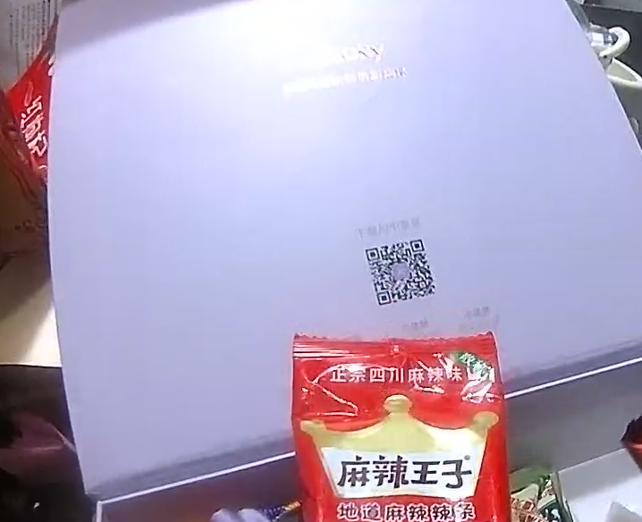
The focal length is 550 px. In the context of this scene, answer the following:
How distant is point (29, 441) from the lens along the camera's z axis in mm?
201

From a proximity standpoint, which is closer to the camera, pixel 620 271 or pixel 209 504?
pixel 209 504

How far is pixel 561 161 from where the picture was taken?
18.5cm

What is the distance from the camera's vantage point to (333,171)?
180 mm

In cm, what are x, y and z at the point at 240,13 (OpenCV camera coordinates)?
(-3.4, -10.0, 20.4)

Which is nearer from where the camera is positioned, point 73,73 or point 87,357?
point 87,357

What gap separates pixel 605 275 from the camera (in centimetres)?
17.1

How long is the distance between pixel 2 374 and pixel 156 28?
148mm

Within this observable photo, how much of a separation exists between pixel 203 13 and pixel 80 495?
8.22 inches

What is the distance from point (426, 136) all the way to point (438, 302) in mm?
60

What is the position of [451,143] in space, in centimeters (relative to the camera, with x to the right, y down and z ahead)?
(4.3, -4.2, 18.5)

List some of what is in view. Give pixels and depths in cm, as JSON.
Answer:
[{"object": "box lid", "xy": [338, 163], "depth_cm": 18.1}]

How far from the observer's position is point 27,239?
8.55 inches

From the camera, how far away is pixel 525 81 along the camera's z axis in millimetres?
196

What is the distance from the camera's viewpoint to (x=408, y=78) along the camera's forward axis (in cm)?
19.4

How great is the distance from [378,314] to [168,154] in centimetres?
9.0

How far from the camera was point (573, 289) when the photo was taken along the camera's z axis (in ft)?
0.554

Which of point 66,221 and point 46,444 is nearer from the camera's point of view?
point 66,221
